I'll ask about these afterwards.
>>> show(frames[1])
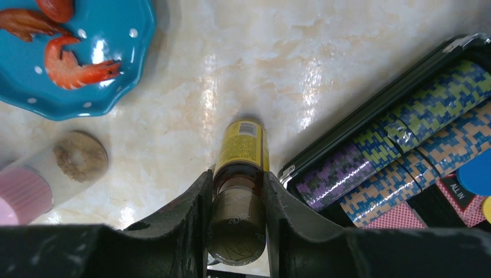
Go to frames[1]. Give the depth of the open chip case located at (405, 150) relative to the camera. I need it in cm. 21.5 centimeters
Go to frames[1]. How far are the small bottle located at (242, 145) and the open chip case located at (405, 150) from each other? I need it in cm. 14.4 centimeters
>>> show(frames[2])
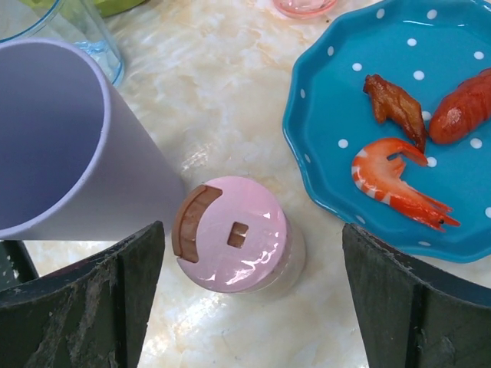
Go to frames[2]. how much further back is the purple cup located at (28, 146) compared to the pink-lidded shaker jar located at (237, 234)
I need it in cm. 5.4 centimeters
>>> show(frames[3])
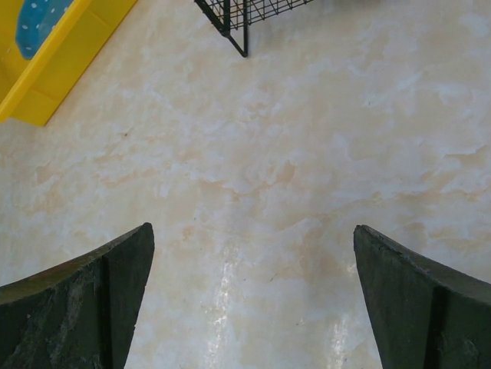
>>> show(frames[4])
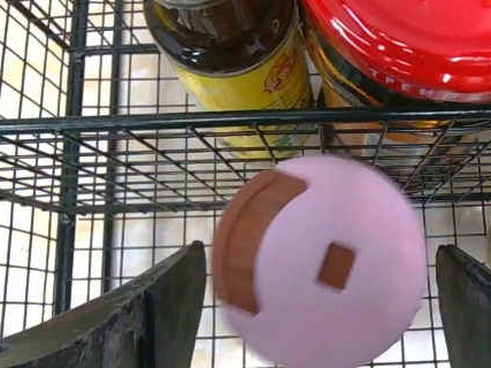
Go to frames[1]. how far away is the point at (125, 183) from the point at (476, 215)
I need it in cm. 39.3 centimeters
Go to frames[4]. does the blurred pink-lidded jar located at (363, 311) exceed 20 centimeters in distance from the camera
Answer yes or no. no
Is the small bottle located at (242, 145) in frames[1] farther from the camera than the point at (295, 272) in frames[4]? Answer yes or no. yes
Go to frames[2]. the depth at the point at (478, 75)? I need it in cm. 20.9 centimeters
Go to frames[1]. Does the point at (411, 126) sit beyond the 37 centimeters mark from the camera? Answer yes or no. no
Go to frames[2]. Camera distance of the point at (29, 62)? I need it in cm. 15.4 centimeters
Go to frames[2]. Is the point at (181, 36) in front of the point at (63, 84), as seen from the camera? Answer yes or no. no
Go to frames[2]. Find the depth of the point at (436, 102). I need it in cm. 23.1 centimeters
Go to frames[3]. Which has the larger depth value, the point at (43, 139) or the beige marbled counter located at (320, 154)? the point at (43, 139)
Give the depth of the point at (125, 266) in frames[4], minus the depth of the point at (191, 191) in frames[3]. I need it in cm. -7.3 centimeters
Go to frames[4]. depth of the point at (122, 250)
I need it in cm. 26.0 centimeters
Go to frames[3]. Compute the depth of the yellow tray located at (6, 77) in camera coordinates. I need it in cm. 55.3 centimeters
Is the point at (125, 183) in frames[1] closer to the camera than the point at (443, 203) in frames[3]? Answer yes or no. no
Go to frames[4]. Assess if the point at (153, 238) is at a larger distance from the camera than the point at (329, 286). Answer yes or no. yes
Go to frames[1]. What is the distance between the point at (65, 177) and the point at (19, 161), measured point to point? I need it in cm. 3.7 centimeters
